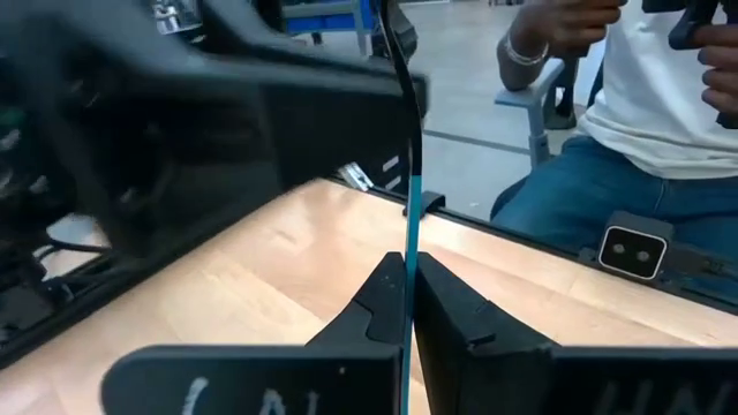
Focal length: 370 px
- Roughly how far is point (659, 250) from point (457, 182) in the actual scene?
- 148.0 cm
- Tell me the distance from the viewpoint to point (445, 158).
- 196.1 cm
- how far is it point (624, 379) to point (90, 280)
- 50.6 cm
